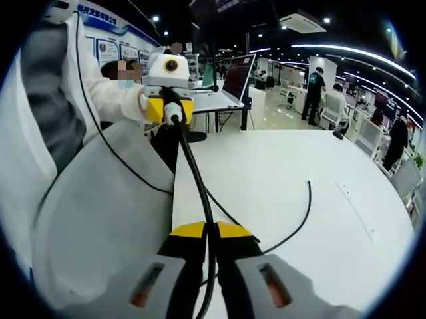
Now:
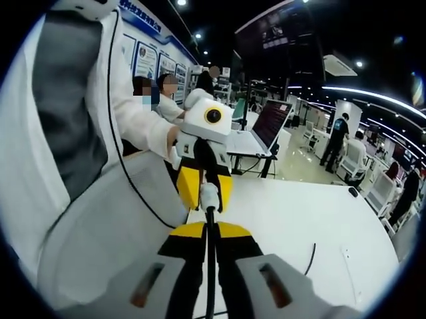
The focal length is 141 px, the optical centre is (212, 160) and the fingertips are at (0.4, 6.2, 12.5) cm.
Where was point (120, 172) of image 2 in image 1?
[99, 140]
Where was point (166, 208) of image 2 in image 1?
[150, 171]
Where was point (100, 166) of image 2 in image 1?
[81, 137]
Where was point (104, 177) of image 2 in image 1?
[86, 147]
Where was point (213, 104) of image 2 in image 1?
[170, 57]
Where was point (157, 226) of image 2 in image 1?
[144, 189]
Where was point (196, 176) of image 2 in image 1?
[158, 103]
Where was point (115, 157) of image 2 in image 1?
[93, 128]
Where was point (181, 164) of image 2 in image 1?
[148, 99]
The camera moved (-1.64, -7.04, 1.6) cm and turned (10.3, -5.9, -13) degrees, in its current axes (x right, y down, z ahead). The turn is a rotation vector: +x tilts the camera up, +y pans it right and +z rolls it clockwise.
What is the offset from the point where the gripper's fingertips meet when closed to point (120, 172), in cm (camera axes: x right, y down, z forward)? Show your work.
Match in image 1: (99, 140)
Lens distortion: too large to triangulate
Depth ≈ 23.3 cm
Right of the camera ≈ -18.2 cm
Down from the camera ≈ 2.3 cm
Offset = (right, down, depth) − fingertips = (-18.2, 2.3, 23.3) − (0.4, 6.2, 12.5) = (-18.6, -3.9, 10.8) cm
Between the fingers? no
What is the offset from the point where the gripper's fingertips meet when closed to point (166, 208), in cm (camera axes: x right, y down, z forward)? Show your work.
Match in image 1: (150, 171)
Lens distortion: too large to triangulate
Depth ≈ 35.0 cm
Right of the camera ≈ -12.6 cm
Down from the camera ≈ 12.9 cm
Offset = (right, down, depth) − fingertips = (-12.6, 12.9, 35.0) − (0.4, 6.2, 12.5) = (-13.0, 6.7, 22.5) cm
Between the fingers? no
